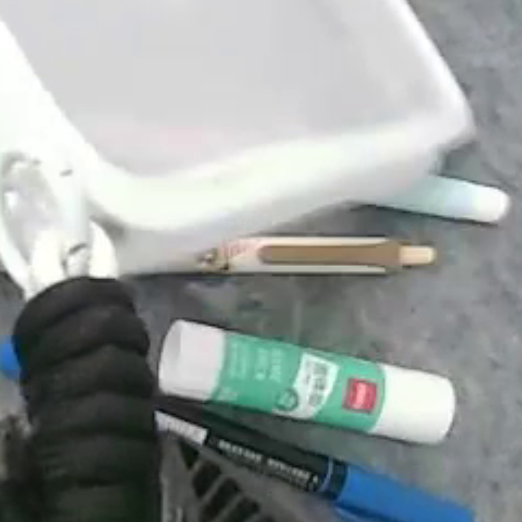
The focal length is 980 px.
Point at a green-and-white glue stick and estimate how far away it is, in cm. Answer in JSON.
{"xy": [207, 364], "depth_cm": 26.1}
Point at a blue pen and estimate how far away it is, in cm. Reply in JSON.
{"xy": [405, 516], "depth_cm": 27.1}
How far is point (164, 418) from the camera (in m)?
0.265
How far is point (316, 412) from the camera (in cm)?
26.9
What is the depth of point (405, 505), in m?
0.271
